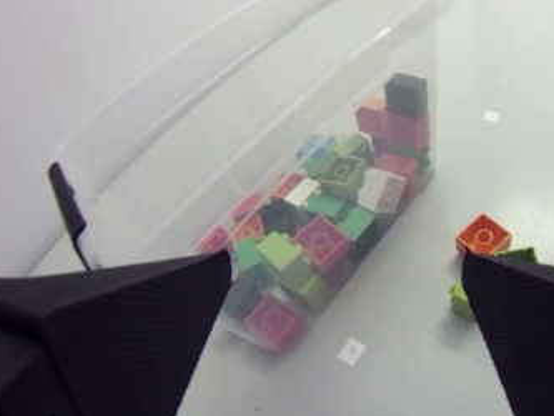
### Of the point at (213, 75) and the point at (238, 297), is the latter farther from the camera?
no

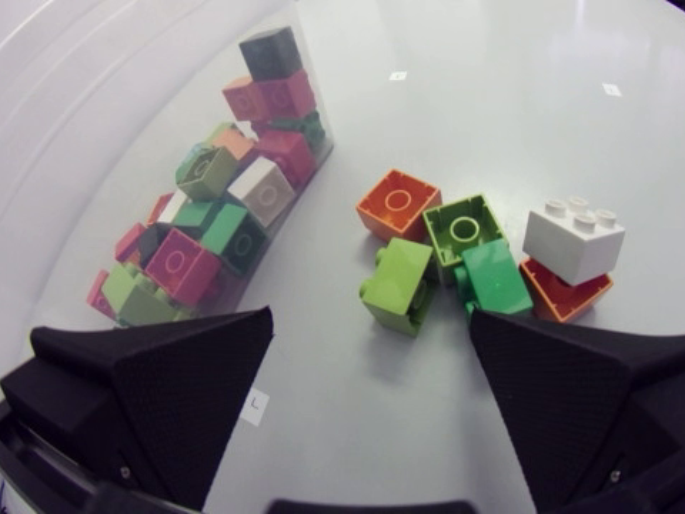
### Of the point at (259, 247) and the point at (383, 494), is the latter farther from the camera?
no

